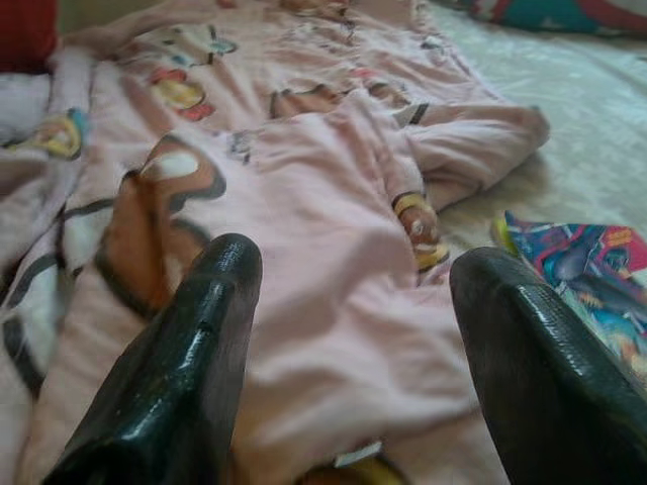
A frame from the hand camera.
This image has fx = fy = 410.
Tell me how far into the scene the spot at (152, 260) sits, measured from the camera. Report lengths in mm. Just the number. 244
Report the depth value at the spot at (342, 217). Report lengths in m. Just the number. 0.292
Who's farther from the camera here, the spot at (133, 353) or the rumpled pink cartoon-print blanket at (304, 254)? rumpled pink cartoon-print blanket at (304, 254)
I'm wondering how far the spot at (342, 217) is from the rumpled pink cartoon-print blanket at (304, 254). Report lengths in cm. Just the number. 5.3
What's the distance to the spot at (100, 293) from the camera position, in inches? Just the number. 9.5
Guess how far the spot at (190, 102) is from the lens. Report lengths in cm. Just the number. 50.9
